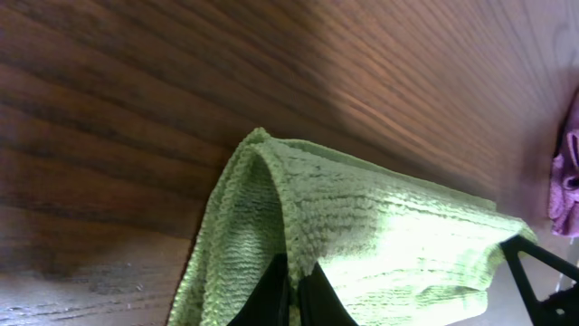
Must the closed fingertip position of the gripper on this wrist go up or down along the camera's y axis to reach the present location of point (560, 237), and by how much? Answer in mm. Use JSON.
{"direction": "down", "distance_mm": 116}

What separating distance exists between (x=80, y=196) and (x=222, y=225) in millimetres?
44

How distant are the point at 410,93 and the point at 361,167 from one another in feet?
0.186

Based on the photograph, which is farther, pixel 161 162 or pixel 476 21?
pixel 476 21

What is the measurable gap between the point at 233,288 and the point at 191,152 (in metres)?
0.053

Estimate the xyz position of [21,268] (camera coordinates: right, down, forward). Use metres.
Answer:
(-0.073, 0.028, 0.079)

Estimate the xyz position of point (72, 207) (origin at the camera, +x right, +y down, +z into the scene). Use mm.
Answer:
(-62, 13, 83)

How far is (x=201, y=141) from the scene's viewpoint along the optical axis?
0.334 feet

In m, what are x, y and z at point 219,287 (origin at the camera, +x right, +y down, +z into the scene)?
(-0.027, 0.046, 0.108)

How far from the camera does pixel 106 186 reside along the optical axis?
8.7cm

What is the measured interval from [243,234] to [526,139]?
362 millimetres

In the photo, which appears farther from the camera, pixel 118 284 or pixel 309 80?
pixel 309 80

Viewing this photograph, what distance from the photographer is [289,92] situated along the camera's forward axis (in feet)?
0.395

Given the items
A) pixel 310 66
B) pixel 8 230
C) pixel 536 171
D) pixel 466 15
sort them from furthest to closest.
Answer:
pixel 536 171 → pixel 466 15 → pixel 310 66 → pixel 8 230

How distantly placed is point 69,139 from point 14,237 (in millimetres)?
29

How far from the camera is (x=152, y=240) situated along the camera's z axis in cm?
9.8

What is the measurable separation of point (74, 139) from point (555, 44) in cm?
44.9

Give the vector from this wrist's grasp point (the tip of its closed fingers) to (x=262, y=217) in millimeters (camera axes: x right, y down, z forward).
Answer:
(-10, -13, 19)

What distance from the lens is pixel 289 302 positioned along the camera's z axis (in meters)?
0.074

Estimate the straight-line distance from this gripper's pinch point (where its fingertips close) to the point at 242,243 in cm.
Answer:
2.4

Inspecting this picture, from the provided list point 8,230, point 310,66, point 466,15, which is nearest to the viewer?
point 8,230

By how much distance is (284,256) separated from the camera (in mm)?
91

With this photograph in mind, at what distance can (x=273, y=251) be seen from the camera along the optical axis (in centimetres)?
11.6

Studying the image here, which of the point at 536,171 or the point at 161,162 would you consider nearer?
the point at 161,162

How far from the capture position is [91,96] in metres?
0.080

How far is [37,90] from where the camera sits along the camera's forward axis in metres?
0.073

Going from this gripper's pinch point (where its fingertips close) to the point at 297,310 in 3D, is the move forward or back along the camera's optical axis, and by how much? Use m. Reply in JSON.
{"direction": "back", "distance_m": 0.020}
